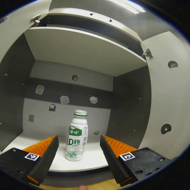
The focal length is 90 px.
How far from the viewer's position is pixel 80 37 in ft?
0.69

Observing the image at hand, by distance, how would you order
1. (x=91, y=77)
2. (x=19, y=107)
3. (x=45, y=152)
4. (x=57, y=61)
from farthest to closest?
(x=91, y=77) → (x=57, y=61) → (x=19, y=107) → (x=45, y=152)

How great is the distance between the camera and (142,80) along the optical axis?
0.34 m

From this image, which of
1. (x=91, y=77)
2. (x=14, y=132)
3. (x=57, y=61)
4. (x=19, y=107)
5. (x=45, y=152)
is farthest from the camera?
(x=91, y=77)

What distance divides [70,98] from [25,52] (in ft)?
1.05

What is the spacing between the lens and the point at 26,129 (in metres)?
0.29

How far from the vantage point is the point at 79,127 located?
0.20m

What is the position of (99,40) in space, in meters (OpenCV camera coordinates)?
(0.023, -0.205, 0.224)

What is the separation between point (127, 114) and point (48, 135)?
41.5cm

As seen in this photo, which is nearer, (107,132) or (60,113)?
(60,113)

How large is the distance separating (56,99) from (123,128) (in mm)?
376

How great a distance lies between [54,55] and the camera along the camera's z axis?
31.3cm

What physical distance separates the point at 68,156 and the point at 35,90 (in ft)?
1.15

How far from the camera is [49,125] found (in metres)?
0.35

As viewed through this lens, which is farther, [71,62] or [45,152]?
[71,62]

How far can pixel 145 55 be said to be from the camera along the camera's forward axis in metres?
0.30

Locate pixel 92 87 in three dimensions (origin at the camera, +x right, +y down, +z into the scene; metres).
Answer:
(-0.015, -0.047, 0.465)

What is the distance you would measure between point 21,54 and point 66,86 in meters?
0.27

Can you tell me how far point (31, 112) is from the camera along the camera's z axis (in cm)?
31.0

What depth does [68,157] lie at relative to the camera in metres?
0.19

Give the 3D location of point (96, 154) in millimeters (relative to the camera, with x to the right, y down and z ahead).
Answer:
(20, 269, 261)

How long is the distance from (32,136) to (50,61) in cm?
44.8

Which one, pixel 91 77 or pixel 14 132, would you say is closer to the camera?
pixel 14 132
